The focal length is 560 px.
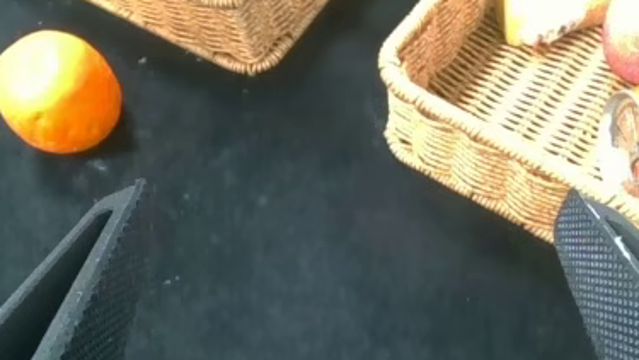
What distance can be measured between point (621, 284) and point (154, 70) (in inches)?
14.52

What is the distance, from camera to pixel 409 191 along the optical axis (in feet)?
1.07

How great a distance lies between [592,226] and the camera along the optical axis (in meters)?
0.11

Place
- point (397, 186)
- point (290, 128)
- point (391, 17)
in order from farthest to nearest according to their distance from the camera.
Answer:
point (391, 17)
point (290, 128)
point (397, 186)

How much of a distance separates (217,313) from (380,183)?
12.1 cm

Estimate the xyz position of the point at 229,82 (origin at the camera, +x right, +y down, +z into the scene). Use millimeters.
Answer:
(-62, -66, 390)

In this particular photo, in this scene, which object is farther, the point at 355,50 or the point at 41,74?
the point at 355,50

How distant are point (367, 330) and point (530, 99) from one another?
16.9 centimetres

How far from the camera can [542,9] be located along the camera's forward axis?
33.7cm

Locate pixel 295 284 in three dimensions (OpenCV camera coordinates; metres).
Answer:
(-0.014, 0.059, 0.309)

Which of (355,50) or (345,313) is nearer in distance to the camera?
(345,313)

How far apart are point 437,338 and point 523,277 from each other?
0.06 m

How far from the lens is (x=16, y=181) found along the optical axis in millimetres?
376

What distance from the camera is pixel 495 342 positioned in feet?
0.90

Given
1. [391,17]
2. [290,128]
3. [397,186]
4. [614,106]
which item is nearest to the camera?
[614,106]

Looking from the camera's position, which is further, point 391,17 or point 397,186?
point 391,17

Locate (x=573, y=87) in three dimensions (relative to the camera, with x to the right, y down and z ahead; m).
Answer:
(0.151, -0.054, 0.336)

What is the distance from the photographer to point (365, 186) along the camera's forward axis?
332mm

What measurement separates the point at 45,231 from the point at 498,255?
11.00 inches

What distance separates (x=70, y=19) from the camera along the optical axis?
1.475 feet

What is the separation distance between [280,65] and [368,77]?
0.207ft

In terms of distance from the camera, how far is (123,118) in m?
0.39

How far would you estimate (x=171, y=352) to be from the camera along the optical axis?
0.984ft
